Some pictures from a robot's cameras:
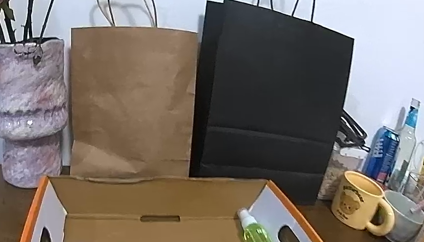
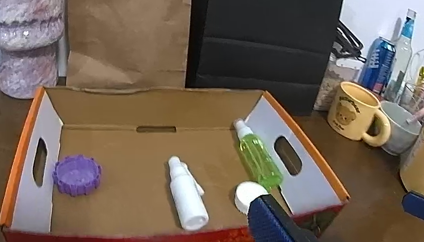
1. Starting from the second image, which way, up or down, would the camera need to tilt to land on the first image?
Up.
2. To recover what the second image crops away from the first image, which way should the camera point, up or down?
Up.
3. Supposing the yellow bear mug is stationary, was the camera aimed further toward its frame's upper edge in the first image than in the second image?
Yes.
